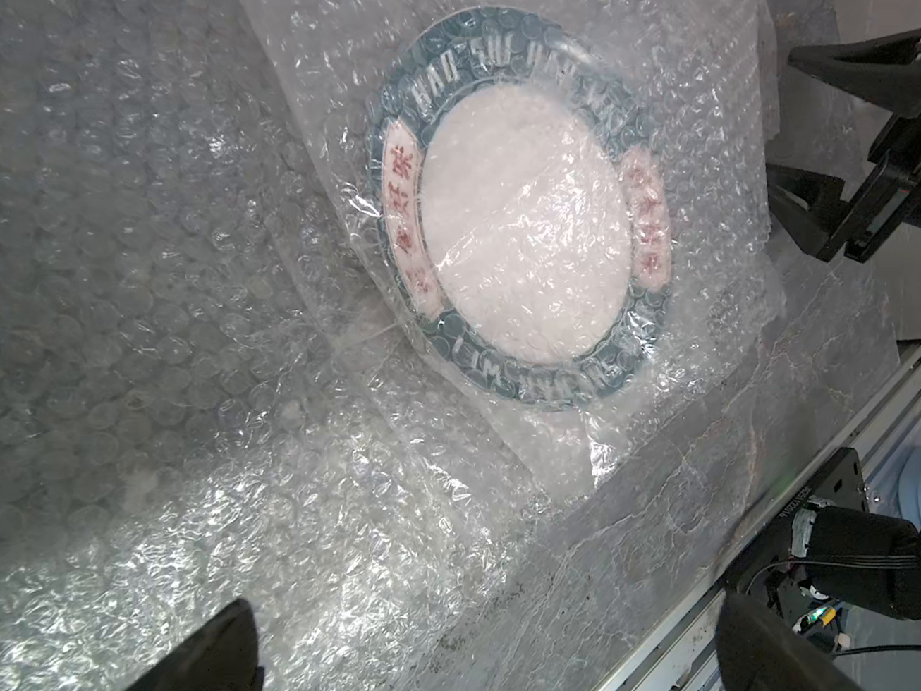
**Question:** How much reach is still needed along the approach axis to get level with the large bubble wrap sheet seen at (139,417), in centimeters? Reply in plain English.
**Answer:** Counting only the direction the gripper points, the large bubble wrap sheet seen at (139,417) is ahead of the jaw tips by 7.1 cm.

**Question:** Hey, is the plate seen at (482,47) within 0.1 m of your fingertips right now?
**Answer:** No

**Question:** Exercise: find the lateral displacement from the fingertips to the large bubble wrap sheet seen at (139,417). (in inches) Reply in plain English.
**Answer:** Relative to the jaws, the side-to-side position of the large bubble wrap sheet seen at (139,417) is 4.6 in to the left.

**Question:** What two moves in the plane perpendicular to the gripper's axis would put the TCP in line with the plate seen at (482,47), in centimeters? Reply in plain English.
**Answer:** To line the gripper up with the plate seen at (482,47) in its own frame, it should move 0.4 cm to the left and 11.7 cm up.

